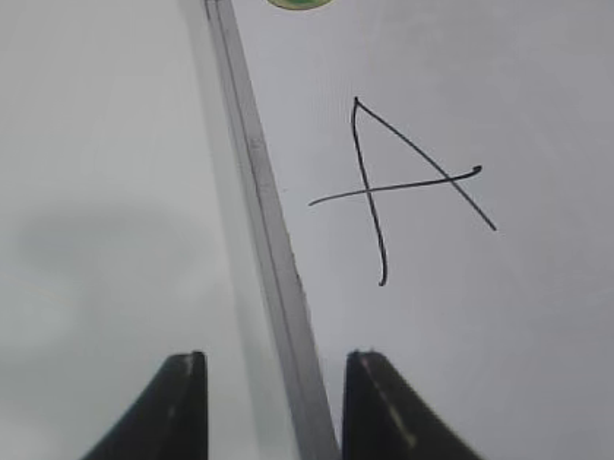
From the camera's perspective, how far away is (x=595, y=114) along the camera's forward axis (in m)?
0.49

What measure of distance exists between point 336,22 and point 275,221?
7.79 inches

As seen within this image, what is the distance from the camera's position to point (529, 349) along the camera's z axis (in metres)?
0.39

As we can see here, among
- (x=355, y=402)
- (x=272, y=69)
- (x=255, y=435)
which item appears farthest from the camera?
(x=272, y=69)

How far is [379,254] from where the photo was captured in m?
0.43

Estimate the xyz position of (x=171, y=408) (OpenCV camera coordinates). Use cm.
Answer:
(-1.8, 2.3, 9.4)

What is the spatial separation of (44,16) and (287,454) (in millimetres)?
425

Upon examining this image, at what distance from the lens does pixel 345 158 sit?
1.563 feet

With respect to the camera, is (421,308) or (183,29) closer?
(421,308)

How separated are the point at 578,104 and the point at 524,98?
34 mm

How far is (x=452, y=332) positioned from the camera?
398 millimetres

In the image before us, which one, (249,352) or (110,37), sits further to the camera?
(110,37)

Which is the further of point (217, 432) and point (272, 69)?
point (272, 69)

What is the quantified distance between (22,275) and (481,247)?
27.7cm

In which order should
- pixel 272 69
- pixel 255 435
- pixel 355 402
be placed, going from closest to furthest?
1. pixel 355 402
2. pixel 255 435
3. pixel 272 69

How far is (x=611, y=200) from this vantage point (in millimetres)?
449

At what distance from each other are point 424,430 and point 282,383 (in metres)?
0.30

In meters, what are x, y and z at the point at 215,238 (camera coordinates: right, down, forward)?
(-0.057, 0.005, 0.445)

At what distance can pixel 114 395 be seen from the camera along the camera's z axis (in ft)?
1.26

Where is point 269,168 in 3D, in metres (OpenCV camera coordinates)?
(-0.025, -0.041, 0.474)

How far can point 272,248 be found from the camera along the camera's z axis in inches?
17.12

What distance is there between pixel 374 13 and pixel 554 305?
277mm

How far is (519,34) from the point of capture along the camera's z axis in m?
0.54
